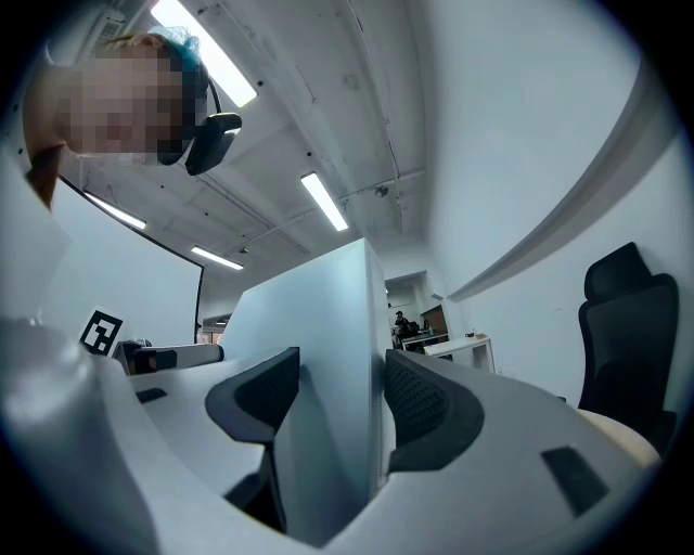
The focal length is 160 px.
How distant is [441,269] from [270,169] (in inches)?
127.81

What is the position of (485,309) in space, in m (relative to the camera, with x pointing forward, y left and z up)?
(1.568, -1.760, -0.480)

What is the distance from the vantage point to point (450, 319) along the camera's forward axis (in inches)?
103.35

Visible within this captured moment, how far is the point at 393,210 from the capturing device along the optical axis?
10.001ft

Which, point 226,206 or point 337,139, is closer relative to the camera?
point 337,139

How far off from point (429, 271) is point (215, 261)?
19.115ft

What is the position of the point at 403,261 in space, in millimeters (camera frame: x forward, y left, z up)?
(3338, -1358, 176)

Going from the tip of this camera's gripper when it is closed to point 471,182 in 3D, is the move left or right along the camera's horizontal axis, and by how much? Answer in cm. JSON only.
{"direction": "right", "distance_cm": 112.9}

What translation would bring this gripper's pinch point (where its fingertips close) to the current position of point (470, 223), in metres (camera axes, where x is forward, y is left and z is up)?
(1.221, -1.286, 0.508)

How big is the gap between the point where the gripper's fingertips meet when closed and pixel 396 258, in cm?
355.4

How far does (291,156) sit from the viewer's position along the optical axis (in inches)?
76.88

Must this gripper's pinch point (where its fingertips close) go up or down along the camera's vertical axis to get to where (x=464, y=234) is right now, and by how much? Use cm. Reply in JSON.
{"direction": "up", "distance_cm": 43.8}

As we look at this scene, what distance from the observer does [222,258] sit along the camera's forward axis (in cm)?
306.3

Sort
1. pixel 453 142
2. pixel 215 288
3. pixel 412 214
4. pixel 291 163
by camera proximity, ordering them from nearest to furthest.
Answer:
pixel 453 142, pixel 291 163, pixel 412 214, pixel 215 288

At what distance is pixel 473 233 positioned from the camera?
4.319 feet

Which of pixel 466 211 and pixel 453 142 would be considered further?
pixel 466 211

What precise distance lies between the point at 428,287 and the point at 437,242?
103.9 cm

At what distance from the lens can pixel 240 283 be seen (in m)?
4.870

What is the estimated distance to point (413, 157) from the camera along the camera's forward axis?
183.2cm

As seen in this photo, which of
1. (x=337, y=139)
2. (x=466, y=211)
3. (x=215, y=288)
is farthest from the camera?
(x=215, y=288)

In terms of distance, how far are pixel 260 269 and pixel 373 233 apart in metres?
3.519

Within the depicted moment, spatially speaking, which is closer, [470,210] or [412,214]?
[470,210]

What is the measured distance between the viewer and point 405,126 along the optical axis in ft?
4.717

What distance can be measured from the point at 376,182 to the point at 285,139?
1.483 meters

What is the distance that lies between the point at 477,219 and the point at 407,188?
143.9 cm

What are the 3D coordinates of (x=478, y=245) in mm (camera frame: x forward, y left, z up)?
(1275, -1323, 234)

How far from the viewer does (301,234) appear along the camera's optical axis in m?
3.650
